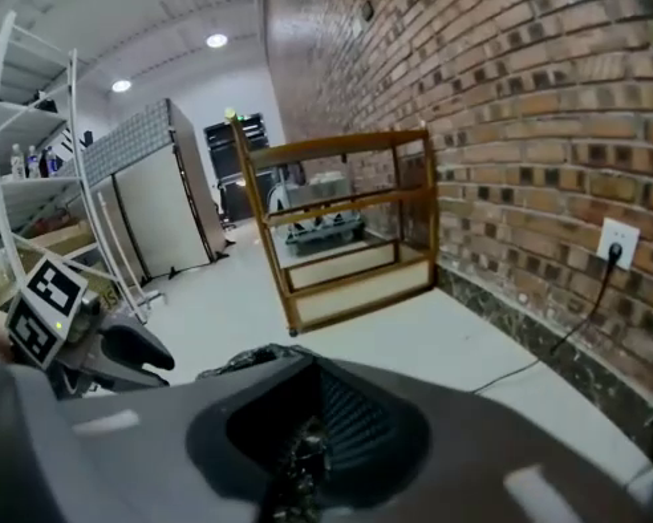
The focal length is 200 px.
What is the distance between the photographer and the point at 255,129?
4.209 meters

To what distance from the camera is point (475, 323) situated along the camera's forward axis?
24.83 inches

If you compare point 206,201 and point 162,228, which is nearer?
point 162,228

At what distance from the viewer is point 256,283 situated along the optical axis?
51.70 inches

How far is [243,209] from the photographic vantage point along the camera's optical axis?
487.5cm

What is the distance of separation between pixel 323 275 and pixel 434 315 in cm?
54.9

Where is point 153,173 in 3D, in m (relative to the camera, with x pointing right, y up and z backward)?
(-1.750, 0.908, -1.525)

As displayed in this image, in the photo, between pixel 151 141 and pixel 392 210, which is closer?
pixel 392 210

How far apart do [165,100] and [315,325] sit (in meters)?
2.447

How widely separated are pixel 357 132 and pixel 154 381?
155.1cm

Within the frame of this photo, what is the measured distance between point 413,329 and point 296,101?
10.992ft

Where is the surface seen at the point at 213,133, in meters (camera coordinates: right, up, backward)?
(-2.839, 3.270, -4.105)

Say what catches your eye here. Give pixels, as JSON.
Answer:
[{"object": "bag", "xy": [247, 364]}]

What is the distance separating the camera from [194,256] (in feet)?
6.268

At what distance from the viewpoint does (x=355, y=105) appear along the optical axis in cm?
113.1

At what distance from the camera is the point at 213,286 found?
1.403 m

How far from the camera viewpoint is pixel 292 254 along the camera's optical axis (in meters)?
1.729

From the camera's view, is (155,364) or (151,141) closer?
(155,364)
